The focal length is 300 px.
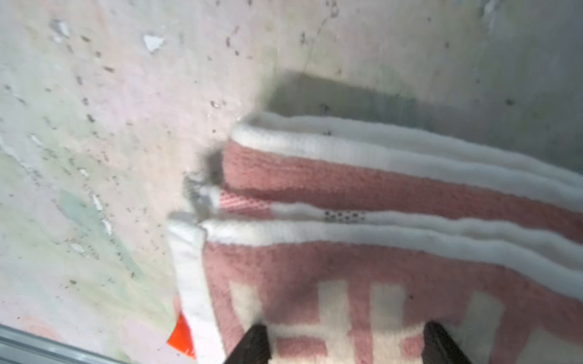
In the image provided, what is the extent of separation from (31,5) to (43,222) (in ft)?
0.303

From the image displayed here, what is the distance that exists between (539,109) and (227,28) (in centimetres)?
8.5

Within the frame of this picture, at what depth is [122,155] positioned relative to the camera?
120 millimetres

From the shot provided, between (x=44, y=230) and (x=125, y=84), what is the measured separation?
9.4 centimetres

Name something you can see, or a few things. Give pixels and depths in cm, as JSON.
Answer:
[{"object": "folded towel", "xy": [414, 260], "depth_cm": 7.3}]

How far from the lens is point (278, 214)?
0.272 feet

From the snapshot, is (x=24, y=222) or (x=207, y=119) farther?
(x=24, y=222)

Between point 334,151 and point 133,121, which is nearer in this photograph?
point 334,151

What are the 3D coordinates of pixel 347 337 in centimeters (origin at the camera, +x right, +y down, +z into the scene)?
(1.8, 4.4, 9.1)

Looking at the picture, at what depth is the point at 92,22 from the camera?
0.318ft

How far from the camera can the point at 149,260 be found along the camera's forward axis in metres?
0.146

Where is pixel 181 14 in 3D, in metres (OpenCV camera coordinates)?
(-0.029, -0.043, 0.086)

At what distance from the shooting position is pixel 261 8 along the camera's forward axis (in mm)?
78

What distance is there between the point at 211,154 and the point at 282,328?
0.189ft

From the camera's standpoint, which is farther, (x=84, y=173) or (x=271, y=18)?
(x=84, y=173)

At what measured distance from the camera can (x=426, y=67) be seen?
0.071 meters

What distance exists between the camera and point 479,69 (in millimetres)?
67

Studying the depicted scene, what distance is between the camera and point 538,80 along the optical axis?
0.209 ft
